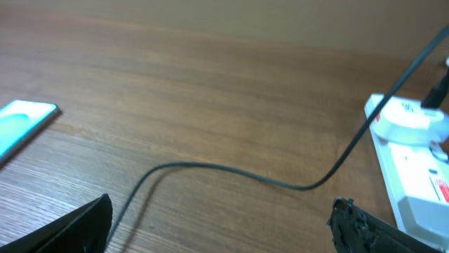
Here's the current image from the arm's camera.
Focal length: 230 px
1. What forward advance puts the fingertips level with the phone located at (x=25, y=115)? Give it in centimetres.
19.6 cm
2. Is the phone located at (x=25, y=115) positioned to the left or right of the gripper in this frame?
left
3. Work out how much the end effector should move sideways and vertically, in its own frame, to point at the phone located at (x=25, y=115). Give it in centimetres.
left: 25.5 cm, down: 3.7 cm
